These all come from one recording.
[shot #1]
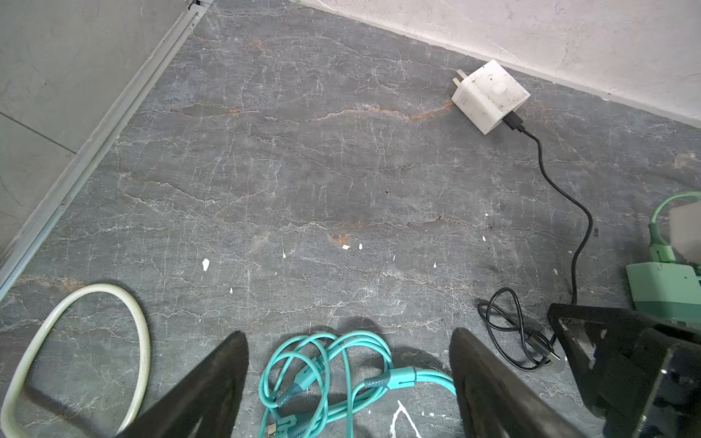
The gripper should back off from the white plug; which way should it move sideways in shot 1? left
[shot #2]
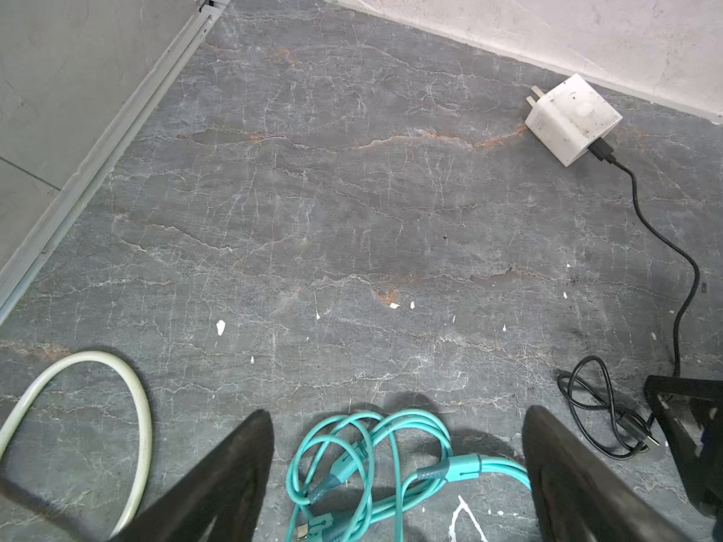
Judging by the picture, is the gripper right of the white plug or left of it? left
